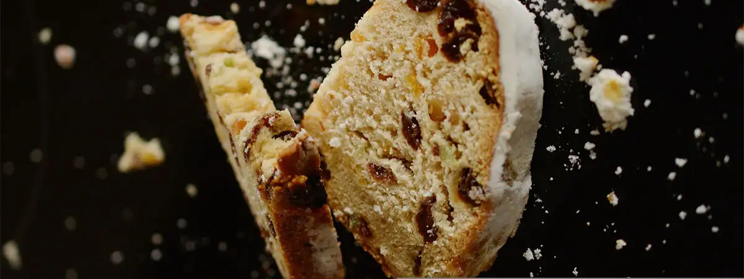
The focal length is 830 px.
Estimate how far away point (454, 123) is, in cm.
24.4
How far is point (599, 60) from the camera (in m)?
0.266
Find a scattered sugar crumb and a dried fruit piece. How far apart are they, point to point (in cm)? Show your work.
Scattered sugar crumb: pixel (612, 97), depth ≈ 26.5 cm
Dried fruit piece: pixel (427, 219), depth ≈ 26.0 cm
Gap in the image plane ≈ 7.1 cm
Depth gap = 26.5 - 26.0 = 0.5 cm
Straight-line distance = √(gap in the image plane² + depth gap²) = √(7.1² + 0.5²) = 7.1 cm
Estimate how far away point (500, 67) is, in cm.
23.1
